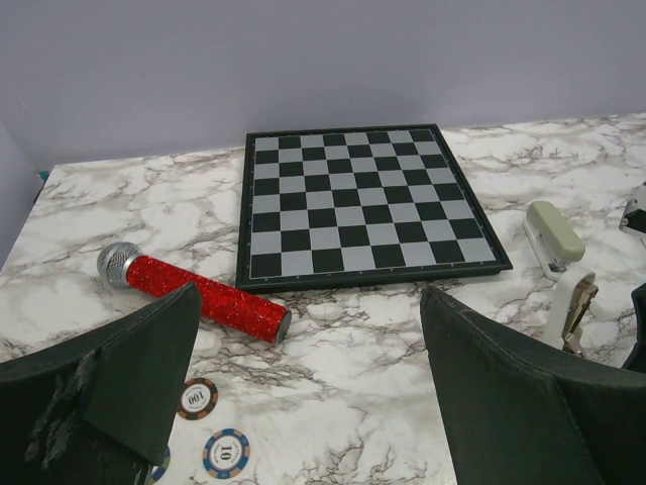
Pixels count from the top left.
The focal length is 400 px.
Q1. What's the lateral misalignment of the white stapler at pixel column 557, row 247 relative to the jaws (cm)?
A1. right 26.9 cm

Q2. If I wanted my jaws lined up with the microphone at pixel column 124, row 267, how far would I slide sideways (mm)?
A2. left 213 mm

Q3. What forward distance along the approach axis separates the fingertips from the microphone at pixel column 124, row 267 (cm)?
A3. 17.8 cm

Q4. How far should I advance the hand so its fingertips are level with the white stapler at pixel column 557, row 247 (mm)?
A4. 203 mm

